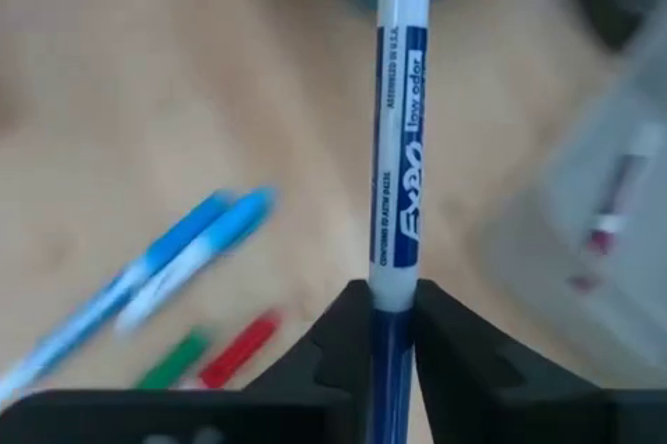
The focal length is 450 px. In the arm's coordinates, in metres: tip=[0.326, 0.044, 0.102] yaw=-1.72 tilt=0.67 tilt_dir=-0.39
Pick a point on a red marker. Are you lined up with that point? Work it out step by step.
Red marker: at (252, 338)
Where the gripper would land if it went straight down: (391, 295)
Error right in the image ≈ -0.034 m
Error up in the image ≈ -0.008 m
Image right, in the arm's axes = (cos(yaw), sin(yaw)) = (cos(-1.72), sin(-1.72)) = (-0.149, -0.989)
Image up, in the arm's axes = (-sin(yaw), cos(yaw)) = (0.989, -0.149)
Move = error right × image right + error up × image up = -0.034 × (-0.149, -0.989) + (-0.008) × (0.989, -0.149) = (-0.003, 0.035) m
Target = tip + move = (0.326, 0.044) + (-0.003, 0.035) = (0.323, 0.079) m
Distance to move = √((-0.003)² + 0.035²) = 0.035 m
Lined up (within 0.02 m)? 0.035 ≥ 0.02, so no
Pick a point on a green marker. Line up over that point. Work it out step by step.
Green marker: at (162, 376)
Where the gripper would land if it went straight down: (391, 295)
Error right in the image ≈ -0.072 m
Error up in the image ≈ -0.025 m
Image right, in the arm's axes = (cos(yaw), sin(yaw)) = (cos(-1.72), sin(-1.72)) = (-0.149, -0.989)
Image up, in the arm's axes = (-sin(yaw), cos(yaw)) = (0.989, -0.149)
Move = error right × image right + error up × image up = -0.072 × (-0.149, -0.989) + (-0.025) × (0.989, -0.149) = (-0.014, 0.075) m
Target = tip + move = (0.326, 0.044) + (-0.014, 0.075) = (0.312, 0.119) m
Distance to move = √((-0.014)² + 0.075²) = 0.076 m
Lined up before the move (within 0.02 m)? 0.076 ≥ 0.02, so no
